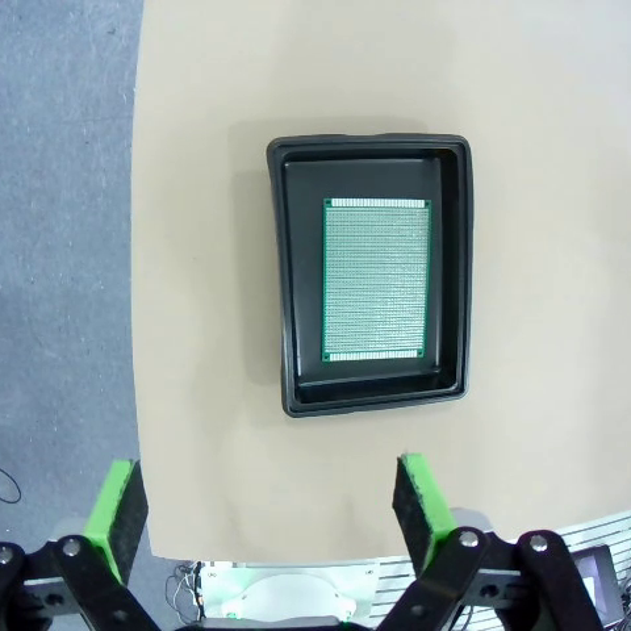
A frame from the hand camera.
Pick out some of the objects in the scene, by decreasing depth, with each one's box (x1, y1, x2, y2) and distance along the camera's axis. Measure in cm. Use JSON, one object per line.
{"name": "green perforated circuit board", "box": [322, 199, 431, 362], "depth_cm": 33.1}
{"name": "black plastic tray", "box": [267, 134, 473, 417], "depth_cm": 31.4}

